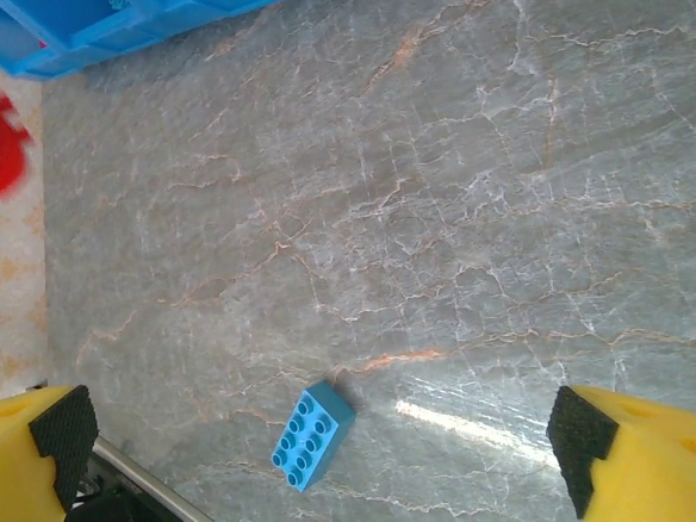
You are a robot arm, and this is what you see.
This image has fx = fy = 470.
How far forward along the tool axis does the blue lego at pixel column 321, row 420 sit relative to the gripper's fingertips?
Around 13.3 cm forward.
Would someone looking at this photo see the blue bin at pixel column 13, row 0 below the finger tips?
No.
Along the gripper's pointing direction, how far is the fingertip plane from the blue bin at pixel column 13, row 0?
35.2 cm from the fingertips.
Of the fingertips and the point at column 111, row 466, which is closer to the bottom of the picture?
The point at column 111, row 466 is nearer the bottom of the picture than the fingertips.
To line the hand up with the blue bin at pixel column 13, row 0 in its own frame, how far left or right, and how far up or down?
Move 25.0 cm to the left and 7.8 cm up.
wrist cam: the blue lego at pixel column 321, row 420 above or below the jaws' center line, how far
Around 15.2 cm down, I think.
